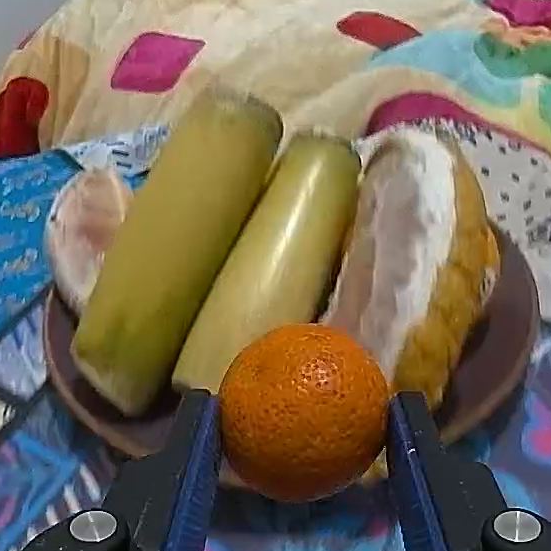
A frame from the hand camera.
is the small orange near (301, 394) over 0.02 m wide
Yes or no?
Yes.
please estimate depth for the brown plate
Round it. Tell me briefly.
Approximately 0.21 m.
